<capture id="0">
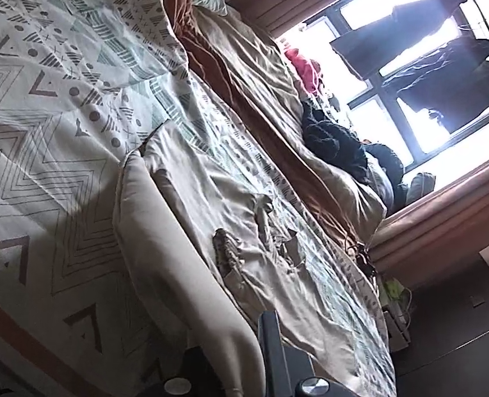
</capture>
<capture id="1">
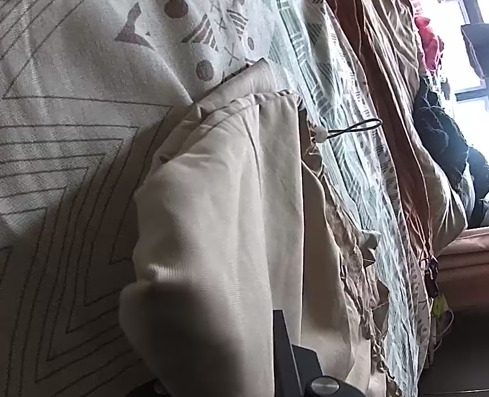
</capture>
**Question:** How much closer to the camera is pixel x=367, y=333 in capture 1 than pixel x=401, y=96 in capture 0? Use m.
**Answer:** 1.68 metres

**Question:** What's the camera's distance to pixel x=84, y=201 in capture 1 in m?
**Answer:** around 0.12 metres

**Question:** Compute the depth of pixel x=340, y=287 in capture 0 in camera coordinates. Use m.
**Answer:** around 0.99 metres

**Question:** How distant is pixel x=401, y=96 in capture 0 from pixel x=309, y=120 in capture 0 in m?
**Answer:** around 0.89 metres

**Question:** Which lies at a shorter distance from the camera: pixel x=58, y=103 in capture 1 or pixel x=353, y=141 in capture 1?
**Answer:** pixel x=58, y=103 in capture 1

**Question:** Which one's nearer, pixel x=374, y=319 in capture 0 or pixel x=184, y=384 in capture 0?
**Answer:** pixel x=184, y=384 in capture 0

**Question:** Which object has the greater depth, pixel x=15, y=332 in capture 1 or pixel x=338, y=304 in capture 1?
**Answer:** pixel x=338, y=304 in capture 1

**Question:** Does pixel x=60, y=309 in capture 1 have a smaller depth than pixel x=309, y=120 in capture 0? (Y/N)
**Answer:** Y

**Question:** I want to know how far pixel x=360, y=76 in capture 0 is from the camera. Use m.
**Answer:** around 2.13 metres

